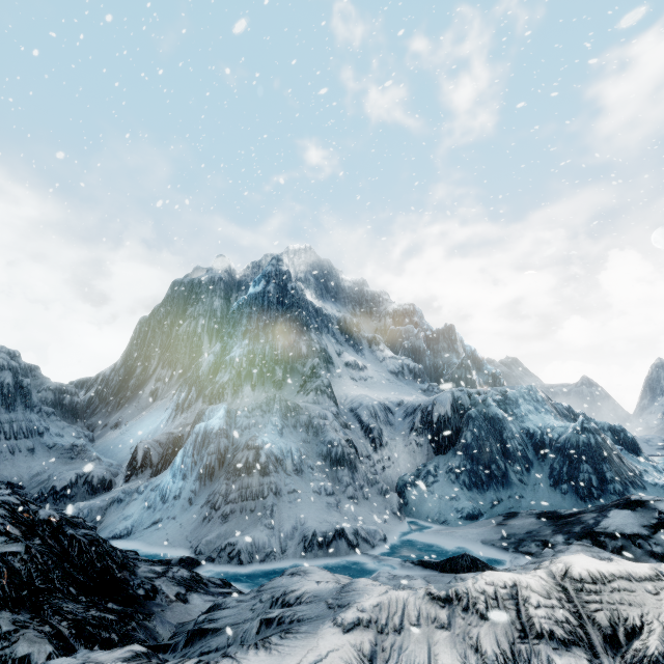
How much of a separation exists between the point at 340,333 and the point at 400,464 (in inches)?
771

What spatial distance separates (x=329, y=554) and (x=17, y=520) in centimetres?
639

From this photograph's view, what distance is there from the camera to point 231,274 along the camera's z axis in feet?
141

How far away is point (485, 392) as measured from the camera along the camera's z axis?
656 inches

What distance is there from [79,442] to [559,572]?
22960mm

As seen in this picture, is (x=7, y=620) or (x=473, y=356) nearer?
(x=7, y=620)

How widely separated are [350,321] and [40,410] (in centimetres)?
2526

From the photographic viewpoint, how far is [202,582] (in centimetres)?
582

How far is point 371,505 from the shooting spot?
11.9m

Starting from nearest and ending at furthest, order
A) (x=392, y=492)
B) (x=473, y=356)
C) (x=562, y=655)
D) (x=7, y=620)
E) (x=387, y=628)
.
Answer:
(x=562, y=655) < (x=387, y=628) < (x=7, y=620) < (x=392, y=492) < (x=473, y=356)

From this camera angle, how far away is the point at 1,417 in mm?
17328

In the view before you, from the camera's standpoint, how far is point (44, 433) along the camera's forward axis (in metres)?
19.2

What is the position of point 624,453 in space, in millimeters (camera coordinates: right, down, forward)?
(12158, 5075, 13820)

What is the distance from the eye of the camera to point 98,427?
2770 cm

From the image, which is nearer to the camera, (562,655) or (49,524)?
(562,655)

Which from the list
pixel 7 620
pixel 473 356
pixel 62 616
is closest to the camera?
pixel 7 620

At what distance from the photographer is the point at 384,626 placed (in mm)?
2898

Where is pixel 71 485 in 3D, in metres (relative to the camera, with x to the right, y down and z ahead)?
(-11.82, 6.93, 15.04)

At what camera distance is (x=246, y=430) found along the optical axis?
13086mm

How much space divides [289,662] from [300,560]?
642 cm

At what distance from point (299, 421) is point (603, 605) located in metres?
11.9

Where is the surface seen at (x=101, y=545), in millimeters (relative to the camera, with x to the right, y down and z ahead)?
(-3501, 3234, 5035)

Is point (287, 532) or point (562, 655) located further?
point (287, 532)
